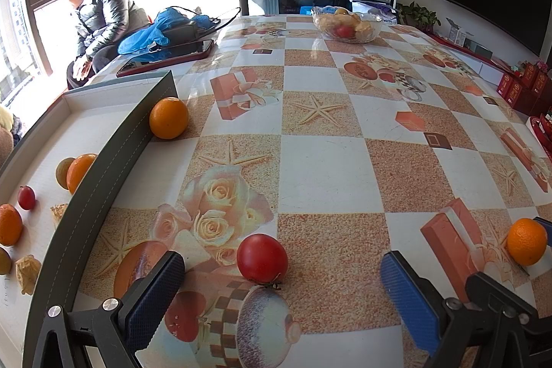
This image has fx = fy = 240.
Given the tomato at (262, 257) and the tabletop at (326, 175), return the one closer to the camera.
The tomato is closer.

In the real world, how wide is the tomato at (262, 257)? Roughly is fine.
Something like 2 cm.

